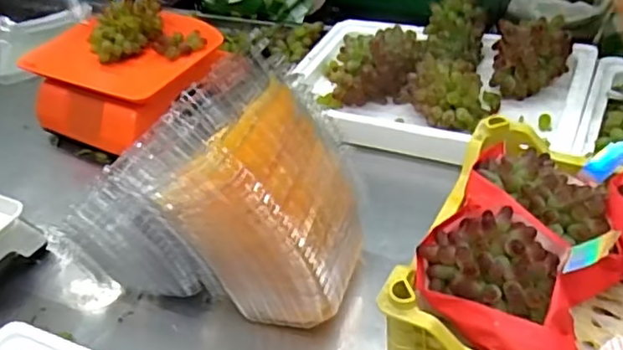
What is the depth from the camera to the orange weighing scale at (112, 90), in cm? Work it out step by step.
Edge pixels: (18, 61), (217, 61)
Physical size parallel to the image plane ≈ 32.0 cm
Apparent size = 217 - 18 = 199 px
Focal length ≈ 610 px
Distance = focal length · physical size / apparent size = 610 · 32.0 / 199 = 98.1 cm
